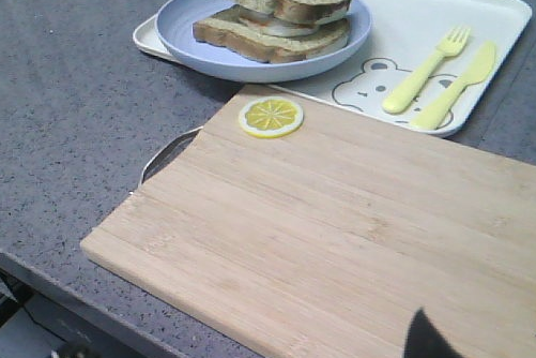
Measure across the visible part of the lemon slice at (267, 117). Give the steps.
Real size ≈ 5.8 cm
Endpoints: (239, 117), (303, 117)
Size in the image = 303 - 239 = 64 px
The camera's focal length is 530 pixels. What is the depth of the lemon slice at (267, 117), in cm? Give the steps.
Depth = focal length * real size / size in the image = 530 * 5.8 / 64 = 48.0 cm
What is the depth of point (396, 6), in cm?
61.5
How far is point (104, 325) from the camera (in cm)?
39.0
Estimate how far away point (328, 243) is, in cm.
37.8
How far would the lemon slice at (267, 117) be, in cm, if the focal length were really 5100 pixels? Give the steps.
Depth = focal length * real size / size in the image = 5100 * 5.8 / 64 = 462.2 cm
